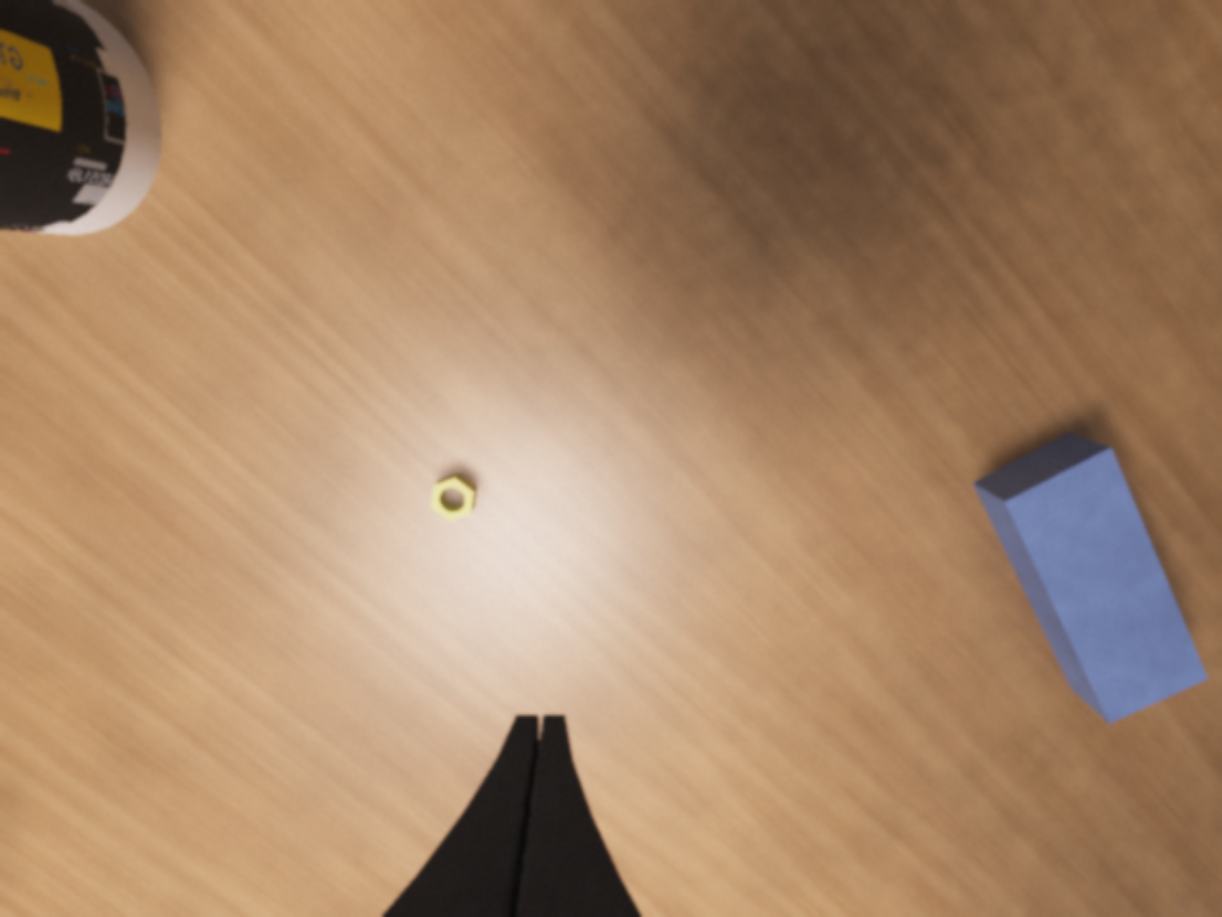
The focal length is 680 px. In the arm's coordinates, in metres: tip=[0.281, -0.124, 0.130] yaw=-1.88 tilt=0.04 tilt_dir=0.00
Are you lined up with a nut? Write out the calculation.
Nut: at (445, 505)
Spot straight below the gripper: (579, 497)
Error right in the picture ≈ -0.044 m
Error up in the picture ≈ -0.001 m
Picture right, in the arm's axes = (cos(yaw), sin(yaw)) = (cos(-1.88), sin(-1.88)) = (-0.304, -0.953)
Picture up, in the arm's axes = (-sin(yaw), cos(yaw)) = (0.953, -0.304)
Move = error right × picture right + error up × picture up = -0.044 × (-0.304, -0.953) + (-0.001) × (0.953, -0.304) = (0.012, 0.042) m
Target = tip + move = (0.281, -0.124) + (0.012, 0.042) = (0.293, -0.082) m
Distance to move = √(0.012² + 0.042²) = 0.044 m
Lined up (within 0.02 m)? 0.044 ≥ 0.02, so no
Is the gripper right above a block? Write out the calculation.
Block: at (1091, 575)
Spot straight below the gripper: (579, 497)
Error right in the picture ≈ 0.158 m
Error up in the picture ≈ -0.018 m
Picture right, in the arm's axes = (cos(yaw), sin(yaw)) = (cos(-1.88), sin(-1.88)) = (-0.304, -0.953)
Picture up, in the arm's axes = (-sin(yaw), cos(yaw)) = (0.953, -0.304)
Move = error right × picture right + error up × picture up = 0.158 × (-0.304, -0.953) + (-0.018) × (0.953, -0.304) = (-0.065, -0.145) m
Target = tip + move = (0.281, -0.124) + (-0.065, -0.145) = (0.216, -0.269) m
Distance to move = √((-0.065)² + (-0.145)²) = 0.159 m
Lined up (within 0.02 m)? 0.159 ≥ 0.02, so no
